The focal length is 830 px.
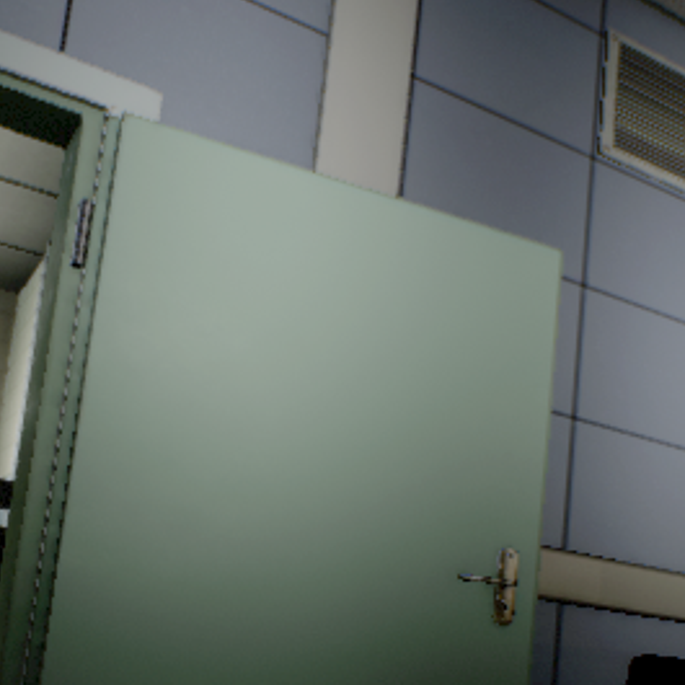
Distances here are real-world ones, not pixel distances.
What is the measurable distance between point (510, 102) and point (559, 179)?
32cm

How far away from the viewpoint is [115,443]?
202cm

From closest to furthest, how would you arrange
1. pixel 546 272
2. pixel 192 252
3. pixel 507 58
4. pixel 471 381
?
pixel 192 252 → pixel 471 381 → pixel 546 272 → pixel 507 58

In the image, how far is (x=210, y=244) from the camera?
2294 mm

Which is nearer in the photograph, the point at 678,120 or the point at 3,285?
the point at 678,120

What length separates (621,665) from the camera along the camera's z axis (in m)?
2.97

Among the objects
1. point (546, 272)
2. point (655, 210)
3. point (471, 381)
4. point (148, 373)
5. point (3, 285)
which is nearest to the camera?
point (148, 373)

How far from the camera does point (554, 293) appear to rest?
2.82 meters

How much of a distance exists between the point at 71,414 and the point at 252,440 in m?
0.48

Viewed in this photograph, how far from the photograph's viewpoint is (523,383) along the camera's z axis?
268 cm

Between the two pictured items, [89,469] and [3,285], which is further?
[3,285]

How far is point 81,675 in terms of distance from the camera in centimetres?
182

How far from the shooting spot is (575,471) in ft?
9.98

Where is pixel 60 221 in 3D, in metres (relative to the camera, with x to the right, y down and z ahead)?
(-0.79, -0.33, 2.31)

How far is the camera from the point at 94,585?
74.7 inches

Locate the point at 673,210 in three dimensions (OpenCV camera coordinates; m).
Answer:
(1.23, -0.45, 3.61)

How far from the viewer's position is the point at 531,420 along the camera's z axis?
2.66m

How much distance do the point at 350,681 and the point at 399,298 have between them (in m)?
1.11

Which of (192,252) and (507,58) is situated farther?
(507,58)

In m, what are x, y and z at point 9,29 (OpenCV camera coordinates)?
(-0.89, -0.80, 2.26)

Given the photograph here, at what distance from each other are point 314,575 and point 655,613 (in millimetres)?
1490

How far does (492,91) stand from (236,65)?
990mm

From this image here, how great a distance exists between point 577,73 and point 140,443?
2268 millimetres
